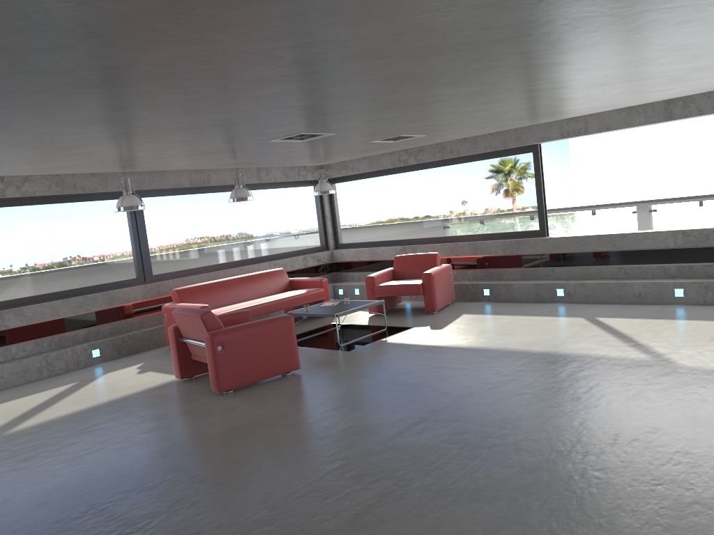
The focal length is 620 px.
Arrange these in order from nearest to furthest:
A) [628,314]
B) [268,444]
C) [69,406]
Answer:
[268,444] → [69,406] → [628,314]

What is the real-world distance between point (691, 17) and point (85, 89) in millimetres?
3565

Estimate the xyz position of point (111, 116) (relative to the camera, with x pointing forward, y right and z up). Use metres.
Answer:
(4.53, -1.80, 1.11)

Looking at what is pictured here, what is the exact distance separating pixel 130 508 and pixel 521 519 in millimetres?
2481

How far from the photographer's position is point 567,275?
9.70 metres

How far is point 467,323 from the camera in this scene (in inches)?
340

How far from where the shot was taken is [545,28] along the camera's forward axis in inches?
137

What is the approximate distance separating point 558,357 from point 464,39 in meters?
3.95

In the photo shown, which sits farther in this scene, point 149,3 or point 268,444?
point 268,444

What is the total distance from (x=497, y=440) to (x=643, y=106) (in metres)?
6.21

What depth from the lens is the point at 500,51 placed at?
3.91m

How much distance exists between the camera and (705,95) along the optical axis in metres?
8.10

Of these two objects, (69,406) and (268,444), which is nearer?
(268,444)

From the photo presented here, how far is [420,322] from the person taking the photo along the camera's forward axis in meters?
9.14

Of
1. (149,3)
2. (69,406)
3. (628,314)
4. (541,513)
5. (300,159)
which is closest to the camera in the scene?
(149,3)

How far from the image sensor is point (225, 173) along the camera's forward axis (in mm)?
11012

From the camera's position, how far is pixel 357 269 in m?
12.6

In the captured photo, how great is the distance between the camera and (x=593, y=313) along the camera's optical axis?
8327mm

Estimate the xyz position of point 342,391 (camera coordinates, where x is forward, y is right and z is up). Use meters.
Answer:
(6.08, -0.15, -1.22)

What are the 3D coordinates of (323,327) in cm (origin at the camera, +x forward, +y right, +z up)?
(967, -52, -93)

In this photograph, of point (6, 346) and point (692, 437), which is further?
point (6, 346)

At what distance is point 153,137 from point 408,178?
6568 mm

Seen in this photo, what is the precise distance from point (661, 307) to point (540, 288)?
1.84 m
